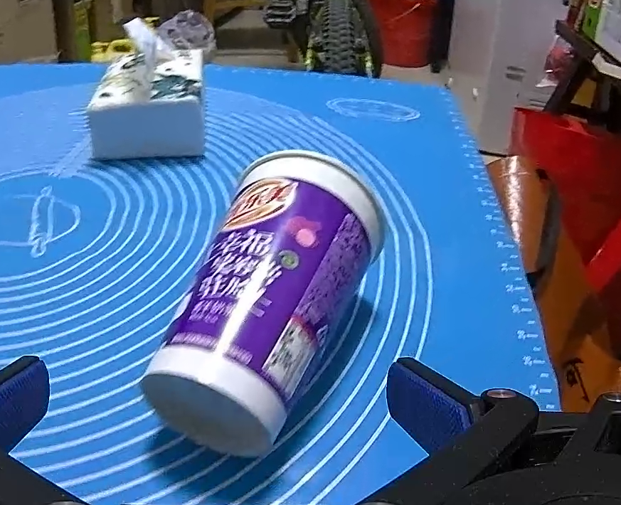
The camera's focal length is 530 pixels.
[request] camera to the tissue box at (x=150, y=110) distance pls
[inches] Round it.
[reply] 15 inches.
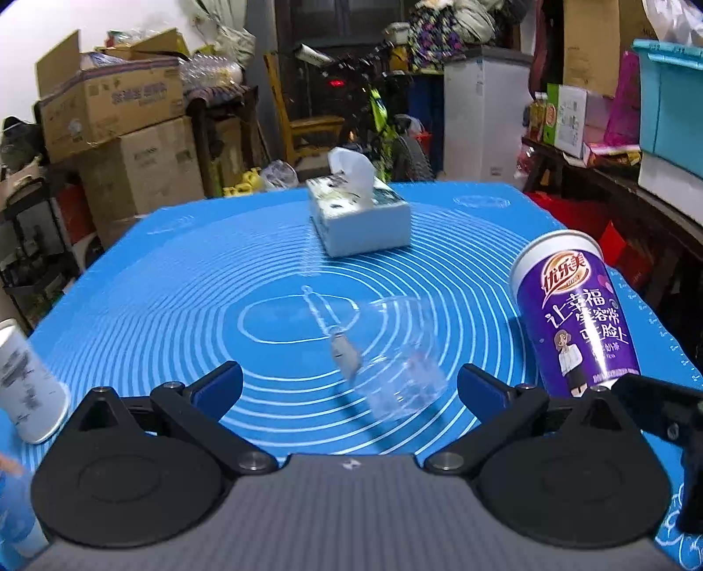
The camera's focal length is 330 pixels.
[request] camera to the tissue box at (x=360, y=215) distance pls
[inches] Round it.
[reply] 12 inches.
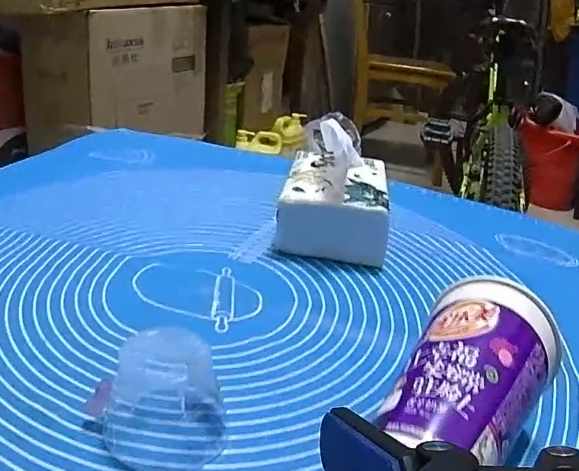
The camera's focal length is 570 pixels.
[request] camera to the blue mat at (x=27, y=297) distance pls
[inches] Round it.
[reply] 14 inches.
